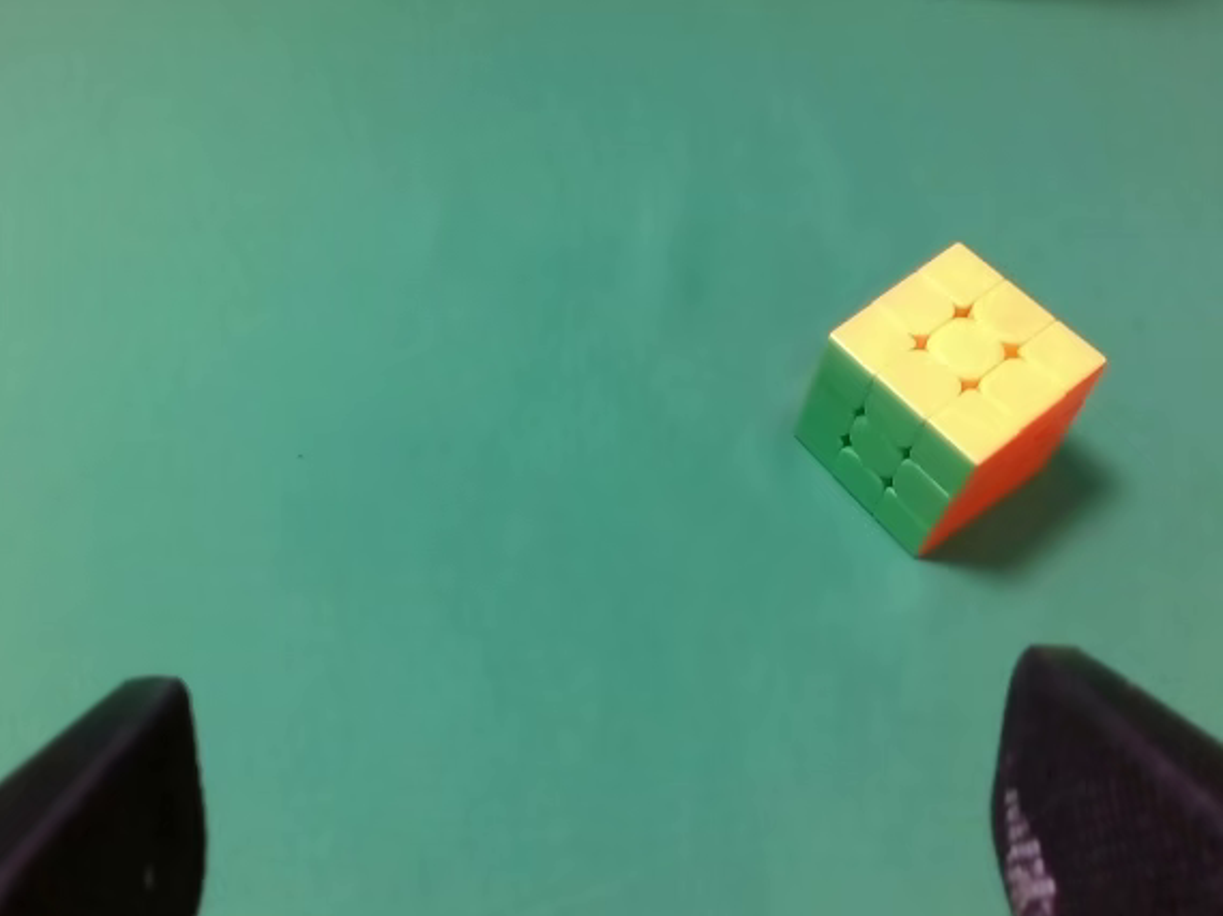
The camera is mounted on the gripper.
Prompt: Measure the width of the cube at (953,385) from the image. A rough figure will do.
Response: Approximately 7 cm.

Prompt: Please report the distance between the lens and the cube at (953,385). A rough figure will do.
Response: Approximately 33 cm.

